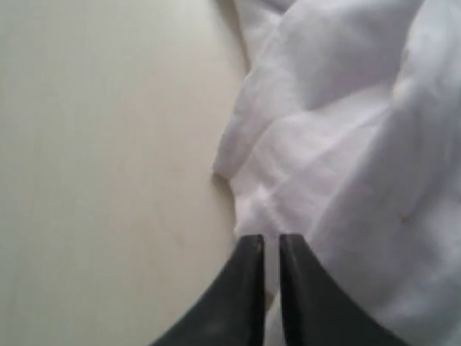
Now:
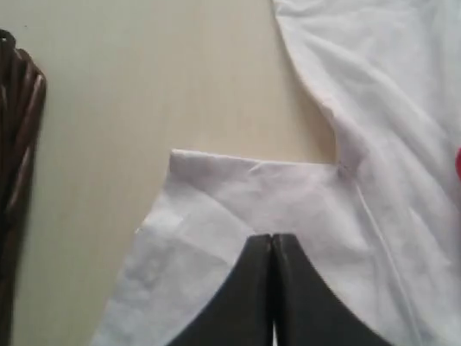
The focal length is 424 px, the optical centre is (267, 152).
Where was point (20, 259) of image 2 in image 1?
out of view
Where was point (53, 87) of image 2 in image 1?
out of view
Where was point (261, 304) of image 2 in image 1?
on the gripper
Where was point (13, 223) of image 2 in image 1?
out of view
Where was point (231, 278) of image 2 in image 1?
on the gripper
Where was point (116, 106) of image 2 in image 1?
out of view
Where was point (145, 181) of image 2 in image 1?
out of view
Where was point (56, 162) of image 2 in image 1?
out of view
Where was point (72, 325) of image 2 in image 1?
out of view
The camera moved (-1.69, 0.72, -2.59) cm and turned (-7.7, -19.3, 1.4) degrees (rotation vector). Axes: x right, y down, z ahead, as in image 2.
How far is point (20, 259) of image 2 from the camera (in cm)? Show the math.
In image 1: out of view, so can't triangulate
Estimated depth ≈ 23.2 cm
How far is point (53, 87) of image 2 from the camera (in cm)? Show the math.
In image 1: out of view, so can't triangulate
Estimated depth ≈ 26.7 cm
